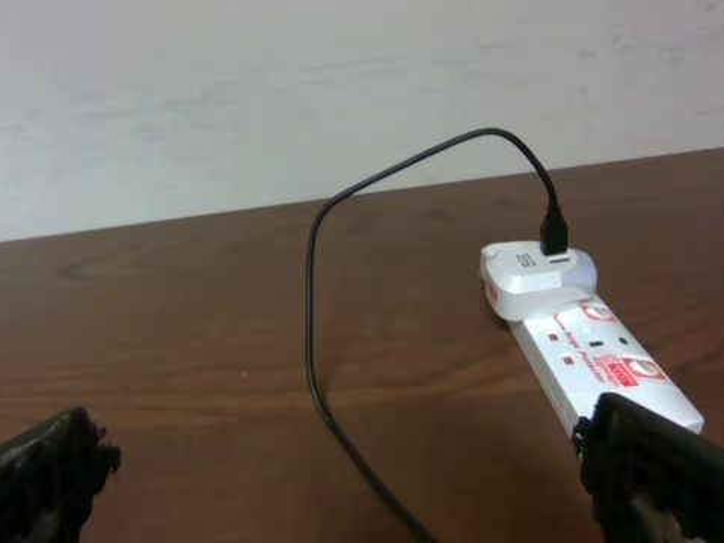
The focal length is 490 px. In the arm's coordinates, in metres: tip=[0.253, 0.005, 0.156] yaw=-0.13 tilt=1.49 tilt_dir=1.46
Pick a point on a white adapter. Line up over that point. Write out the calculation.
White adapter: at (587, 359)
Where the gripper would land: below the image
Gap right in the image ≈ 0.132 m
Gap up in the image ≈ 0.162 m
Image right, in the arm's axes = (cos(yaw), sin(yaw)) = (cos(-0.13), sin(-0.13)) = (0.992, -0.130)
Image up, in the arm's axes = (-sin(yaw), cos(yaw)) = (0.130, 0.992)
Move = gap right × image right + gap up × image up = 0.132 × (0.992, -0.130) + 0.162 × (0.130, 0.992) = (0.152, 0.144) m
New position = tip + move = (0.253, 0.005) + (0.152, 0.144) = (0.405, 0.149) m
Length of the move = √(0.152² + 0.144²) = 0.209 m
Lined up to begin with (within 0.02 m)? 0.209 ≥ 0.02, so no
